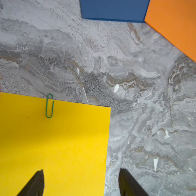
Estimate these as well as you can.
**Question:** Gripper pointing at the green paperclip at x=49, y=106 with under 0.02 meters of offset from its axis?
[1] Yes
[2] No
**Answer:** 2

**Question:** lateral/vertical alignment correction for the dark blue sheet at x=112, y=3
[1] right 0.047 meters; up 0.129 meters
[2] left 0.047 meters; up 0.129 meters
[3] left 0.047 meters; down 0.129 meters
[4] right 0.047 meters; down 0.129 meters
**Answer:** 1

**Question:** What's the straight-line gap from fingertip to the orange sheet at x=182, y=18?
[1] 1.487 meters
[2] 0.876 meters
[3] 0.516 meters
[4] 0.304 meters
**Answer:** 4

